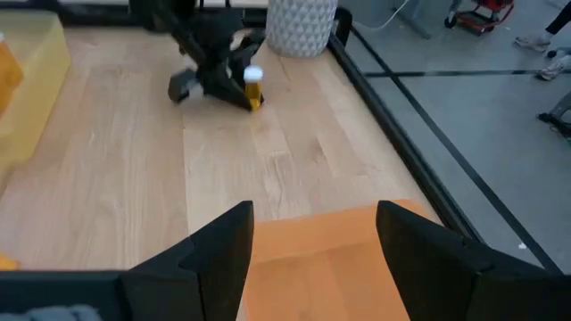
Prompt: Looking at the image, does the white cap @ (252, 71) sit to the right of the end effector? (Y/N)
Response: N

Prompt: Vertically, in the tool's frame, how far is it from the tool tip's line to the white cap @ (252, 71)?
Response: 3.1 cm up

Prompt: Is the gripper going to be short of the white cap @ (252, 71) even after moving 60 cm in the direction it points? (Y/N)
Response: N

